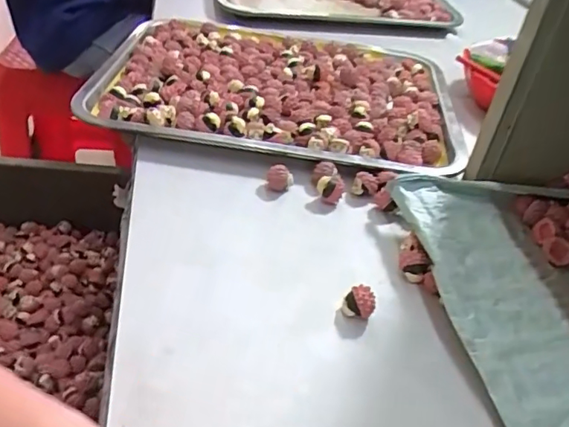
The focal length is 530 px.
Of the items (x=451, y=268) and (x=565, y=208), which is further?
(x=565, y=208)

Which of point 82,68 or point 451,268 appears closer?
point 451,268

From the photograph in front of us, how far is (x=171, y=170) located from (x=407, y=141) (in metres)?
0.213

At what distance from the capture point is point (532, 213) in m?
0.401

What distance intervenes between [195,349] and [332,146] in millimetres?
223

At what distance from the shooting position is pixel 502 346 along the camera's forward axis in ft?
1.003

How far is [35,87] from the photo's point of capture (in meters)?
1.218

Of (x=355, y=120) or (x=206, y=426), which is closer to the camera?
(x=206, y=426)

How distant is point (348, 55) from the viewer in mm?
613

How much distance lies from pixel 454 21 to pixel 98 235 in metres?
0.604

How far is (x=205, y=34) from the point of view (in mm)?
616

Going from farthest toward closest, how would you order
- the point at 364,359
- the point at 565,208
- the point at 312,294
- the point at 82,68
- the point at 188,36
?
the point at 82,68 > the point at 188,36 > the point at 565,208 > the point at 312,294 > the point at 364,359

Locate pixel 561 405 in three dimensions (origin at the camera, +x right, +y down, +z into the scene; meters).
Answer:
(0.149, 0.103, 0.284)

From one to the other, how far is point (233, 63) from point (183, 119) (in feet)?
0.408

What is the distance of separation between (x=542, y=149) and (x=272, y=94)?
249mm

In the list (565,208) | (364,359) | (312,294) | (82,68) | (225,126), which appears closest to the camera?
(364,359)

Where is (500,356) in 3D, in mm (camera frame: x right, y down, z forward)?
(123, 82, 300)

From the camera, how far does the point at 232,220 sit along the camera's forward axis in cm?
41.1

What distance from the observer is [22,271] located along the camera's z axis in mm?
698

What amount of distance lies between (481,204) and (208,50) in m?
0.351

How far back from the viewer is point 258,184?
1.431 feet

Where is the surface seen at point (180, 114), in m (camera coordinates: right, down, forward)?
(-0.094, -0.090, 0.478)

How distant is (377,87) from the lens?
55.1 centimetres
